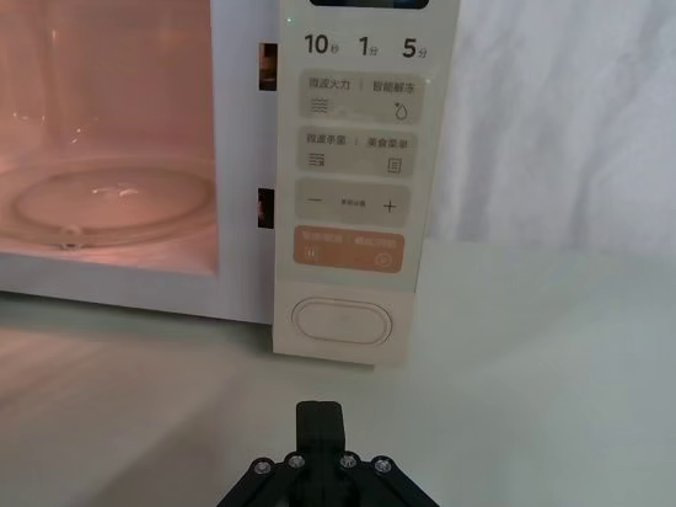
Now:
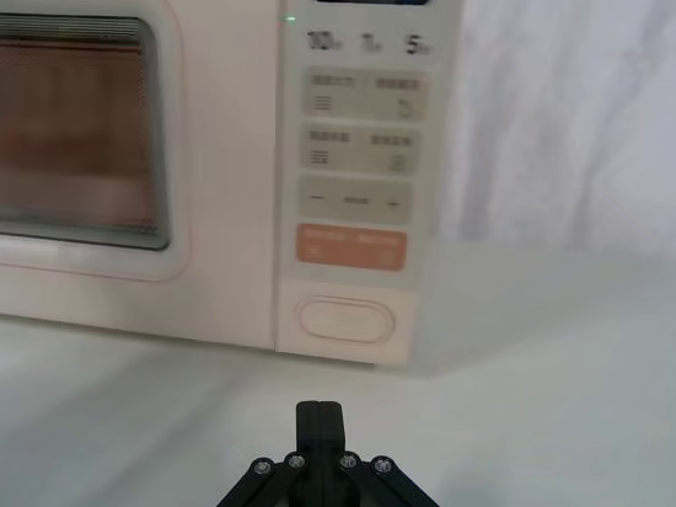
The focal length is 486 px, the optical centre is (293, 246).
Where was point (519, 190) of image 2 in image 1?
[516, 191]
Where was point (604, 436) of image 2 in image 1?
[599, 437]
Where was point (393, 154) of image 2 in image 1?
[390, 157]
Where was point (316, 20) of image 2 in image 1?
[313, 23]
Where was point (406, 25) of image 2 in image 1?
[403, 28]
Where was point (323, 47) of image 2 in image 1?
[320, 50]
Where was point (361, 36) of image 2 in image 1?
[358, 39]
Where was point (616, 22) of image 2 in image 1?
[613, 24]
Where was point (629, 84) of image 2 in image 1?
[627, 86]
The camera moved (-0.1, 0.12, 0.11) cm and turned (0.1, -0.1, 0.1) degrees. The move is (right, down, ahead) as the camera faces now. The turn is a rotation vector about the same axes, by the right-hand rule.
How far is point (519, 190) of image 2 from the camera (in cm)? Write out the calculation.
Match in image 1: (516, 191)
Lens distortion: small
Without the rotation = (516, 191) rotated by (-0.1, 0.1, -0.1) degrees = (517, 191)
Disparity in x = 517 - 519 = -2 px, too small to triangulate
Estimated depth ≈ 55.2 cm
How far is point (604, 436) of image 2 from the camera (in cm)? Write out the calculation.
Match in image 1: (599, 437)
Lens distortion: small
Without the rotation = (599, 437) rotated by (-0.1, 0.1, -0.1) degrees = (601, 438)
Disparity in x = 601 - 604 = -3 px, too small to triangulate
Estimated depth ≈ 26.3 cm
